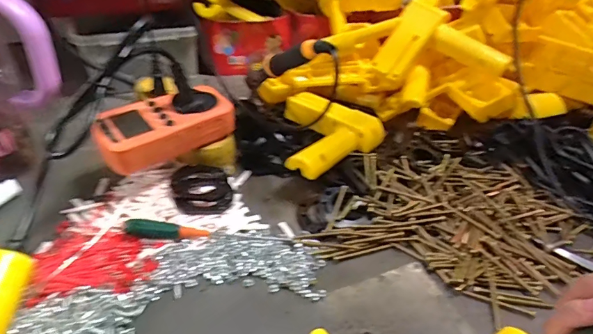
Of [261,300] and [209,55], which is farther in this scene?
[209,55]

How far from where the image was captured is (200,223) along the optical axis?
1.273 feet

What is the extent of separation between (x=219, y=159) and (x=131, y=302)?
16.7 centimetres

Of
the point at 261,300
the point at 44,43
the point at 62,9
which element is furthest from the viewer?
the point at 62,9

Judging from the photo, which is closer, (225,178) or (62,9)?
(225,178)

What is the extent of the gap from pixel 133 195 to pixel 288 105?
0.208 m

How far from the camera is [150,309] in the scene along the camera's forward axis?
12.65 inches

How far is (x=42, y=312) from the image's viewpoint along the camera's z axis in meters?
0.304

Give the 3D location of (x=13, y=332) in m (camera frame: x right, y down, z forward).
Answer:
(-0.197, 0.116, 0.288)

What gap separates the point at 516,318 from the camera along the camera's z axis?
13.18 inches

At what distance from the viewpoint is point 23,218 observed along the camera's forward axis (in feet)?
1.275

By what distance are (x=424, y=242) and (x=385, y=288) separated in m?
0.069

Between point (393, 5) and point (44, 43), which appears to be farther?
point (393, 5)

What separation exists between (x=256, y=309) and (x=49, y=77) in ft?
0.927

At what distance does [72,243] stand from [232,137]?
0.614ft

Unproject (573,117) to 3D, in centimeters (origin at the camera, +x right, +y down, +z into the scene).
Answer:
(38.1, -6.7, 56.7)

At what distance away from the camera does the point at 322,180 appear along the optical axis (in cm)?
43.8

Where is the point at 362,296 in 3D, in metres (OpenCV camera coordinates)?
(0.054, 0.106, 0.336)

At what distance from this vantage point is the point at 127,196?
16.23 inches

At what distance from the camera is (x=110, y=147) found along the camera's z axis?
1.213ft

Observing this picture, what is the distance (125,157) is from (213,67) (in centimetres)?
29.0

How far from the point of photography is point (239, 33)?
0.621m

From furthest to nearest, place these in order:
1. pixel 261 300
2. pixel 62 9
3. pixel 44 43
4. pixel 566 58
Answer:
pixel 62 9
pixel 566 58
pixel 44 43
pixel 261 300
